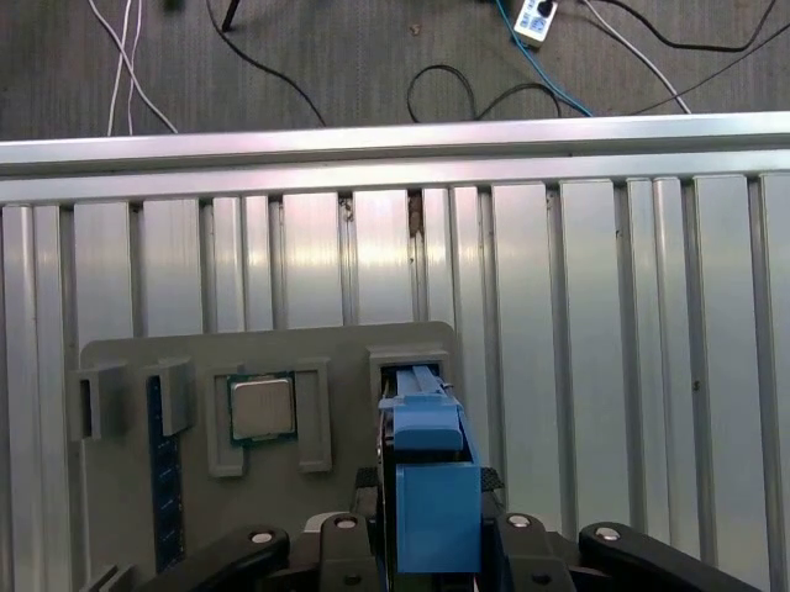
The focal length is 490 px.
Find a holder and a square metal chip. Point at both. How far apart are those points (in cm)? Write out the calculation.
Holder: at (345, 345), depth ≈ 26.9 cm
Square metal chip: at (263, 410), depth ≈ 25.9 cm
Gap in the image plane ≈ 5.4 cm
Depth gap = 26.9 - 25.9 = 1.0 cm
Total distance = √(gap in the image plane² + depth gap²) = √(5.4² + 1.0²) = 5.5 cm
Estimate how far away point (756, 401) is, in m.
0.282
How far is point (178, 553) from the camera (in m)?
0.258
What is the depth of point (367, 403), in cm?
26.8
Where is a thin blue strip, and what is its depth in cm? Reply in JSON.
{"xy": [157, 475], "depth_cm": 24.4}
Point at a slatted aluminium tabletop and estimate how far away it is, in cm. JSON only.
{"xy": [591, 310], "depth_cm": 28.2}
